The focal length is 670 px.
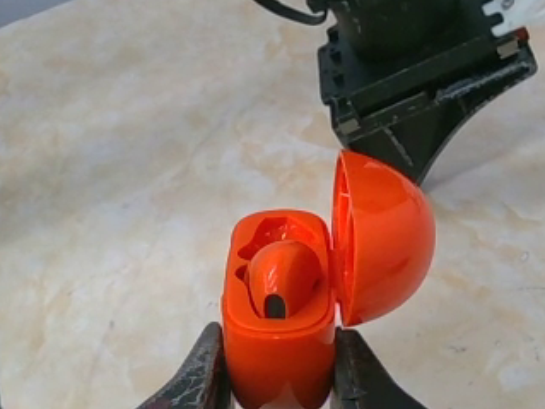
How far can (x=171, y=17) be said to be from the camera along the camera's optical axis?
611 millimetres

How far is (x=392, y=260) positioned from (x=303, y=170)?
0.333 meters

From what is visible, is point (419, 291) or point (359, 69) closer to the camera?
point (359, 69)

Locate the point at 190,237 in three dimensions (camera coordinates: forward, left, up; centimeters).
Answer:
(42.2, 5.1, -2.1)

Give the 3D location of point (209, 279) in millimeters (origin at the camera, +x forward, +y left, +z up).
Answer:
(395, 37, -45)

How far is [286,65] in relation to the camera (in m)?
0.525

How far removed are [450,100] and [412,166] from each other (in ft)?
0.183

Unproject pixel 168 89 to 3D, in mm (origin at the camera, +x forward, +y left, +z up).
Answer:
(538, 81, 89)

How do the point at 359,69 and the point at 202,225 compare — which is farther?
the point at 202,225

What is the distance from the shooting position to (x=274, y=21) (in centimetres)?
57.0

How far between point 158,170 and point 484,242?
22.8cm

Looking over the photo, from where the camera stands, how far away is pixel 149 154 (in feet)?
1.598

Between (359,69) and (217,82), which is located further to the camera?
(217,82)

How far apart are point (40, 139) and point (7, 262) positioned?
0.404ft

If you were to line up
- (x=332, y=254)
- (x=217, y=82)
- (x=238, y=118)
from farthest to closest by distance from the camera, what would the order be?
(x=217, y=82) > (x=238, y=118) > (x=332, y=254)

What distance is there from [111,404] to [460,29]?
25.4cm

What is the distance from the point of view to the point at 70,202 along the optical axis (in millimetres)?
471

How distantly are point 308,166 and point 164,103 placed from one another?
145 mm

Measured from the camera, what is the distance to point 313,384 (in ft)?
0.378

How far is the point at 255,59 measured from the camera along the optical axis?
0.539m

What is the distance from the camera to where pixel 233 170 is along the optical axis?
456 mm

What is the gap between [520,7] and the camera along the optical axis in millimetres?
294

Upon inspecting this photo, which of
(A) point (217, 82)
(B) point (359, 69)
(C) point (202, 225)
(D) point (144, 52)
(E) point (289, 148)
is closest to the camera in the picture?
(B) point (359, 69)
